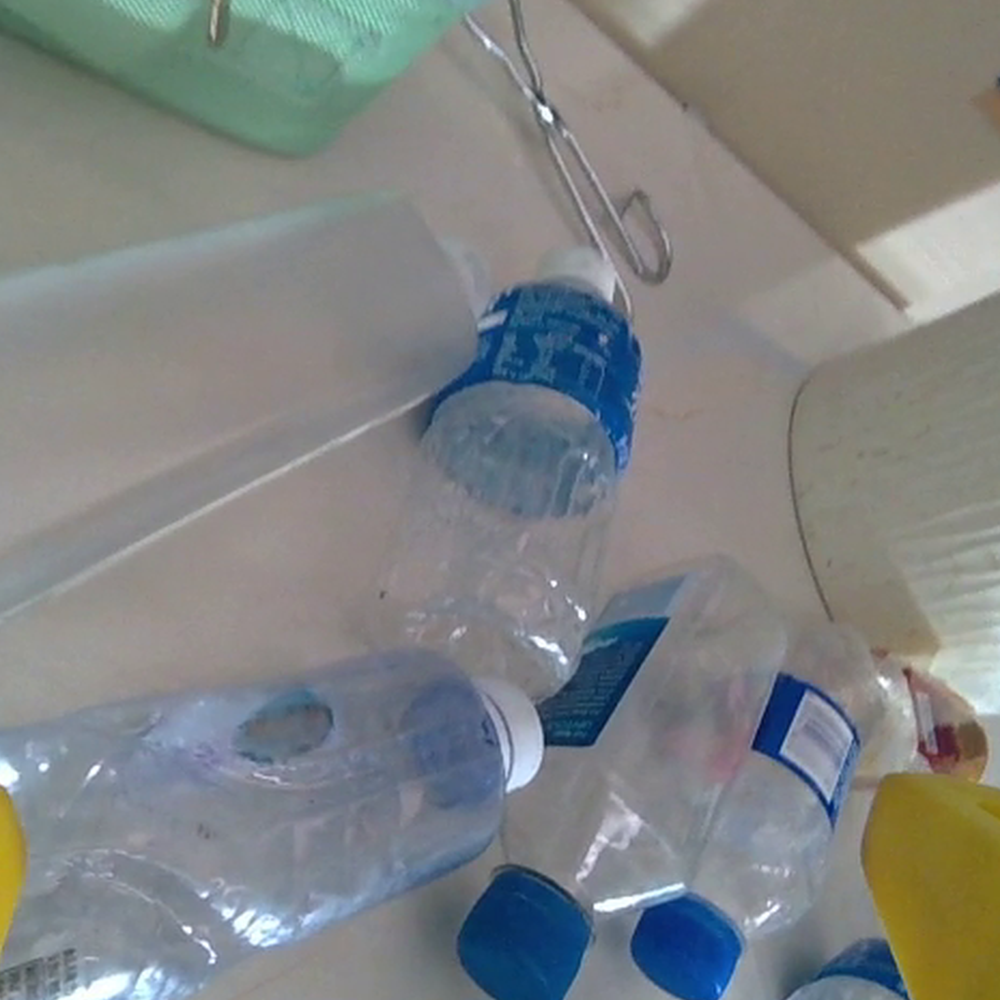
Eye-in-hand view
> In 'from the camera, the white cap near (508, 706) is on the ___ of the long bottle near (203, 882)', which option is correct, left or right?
Right
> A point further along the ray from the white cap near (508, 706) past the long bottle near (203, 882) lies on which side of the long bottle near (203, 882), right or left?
Left
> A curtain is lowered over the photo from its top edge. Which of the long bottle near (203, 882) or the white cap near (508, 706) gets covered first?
The white cap
